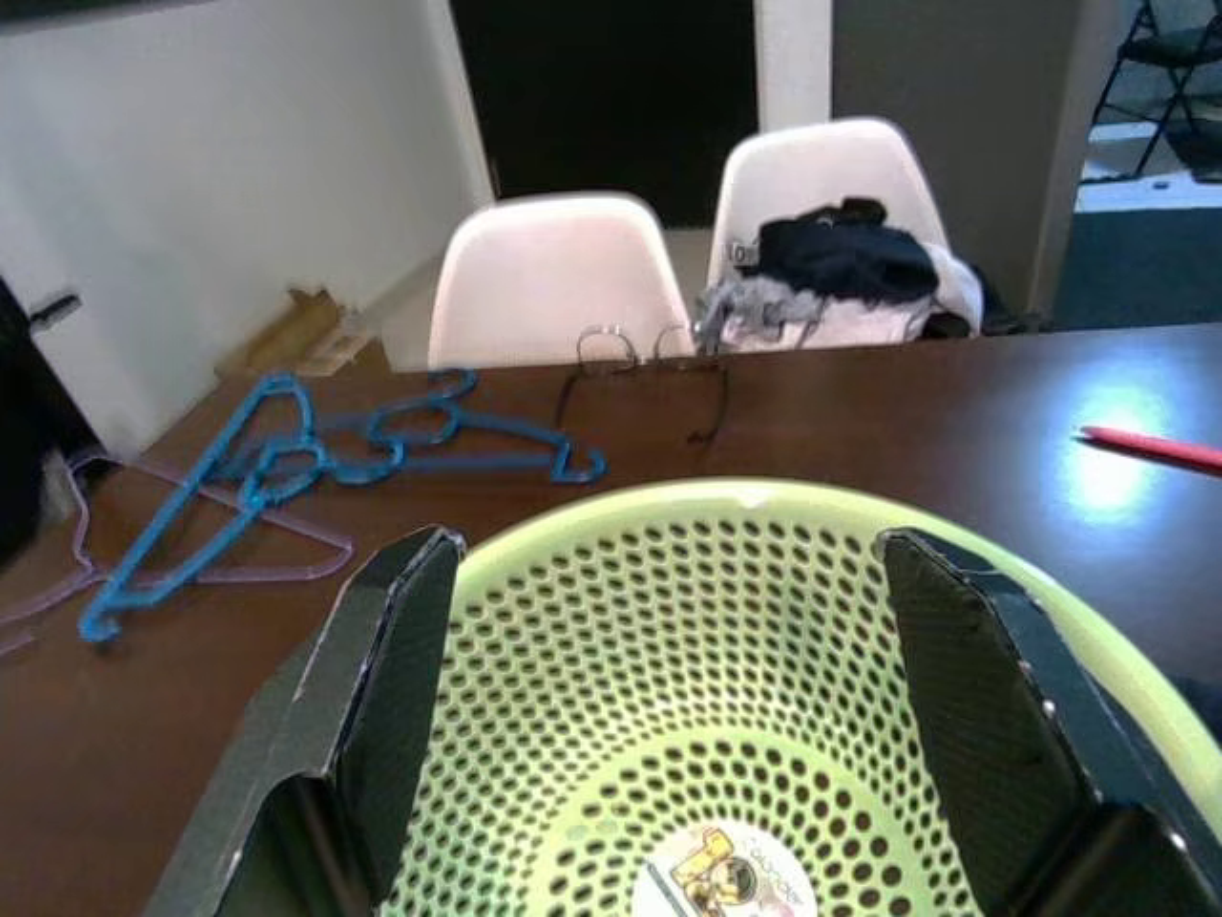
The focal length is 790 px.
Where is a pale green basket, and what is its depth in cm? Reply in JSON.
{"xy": [673, 654], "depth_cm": 36.9}
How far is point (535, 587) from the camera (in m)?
0.357
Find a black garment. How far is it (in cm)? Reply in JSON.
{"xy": [837, 253], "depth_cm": 93.9}
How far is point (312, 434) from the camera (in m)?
0.695
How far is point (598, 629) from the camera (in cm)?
36.6
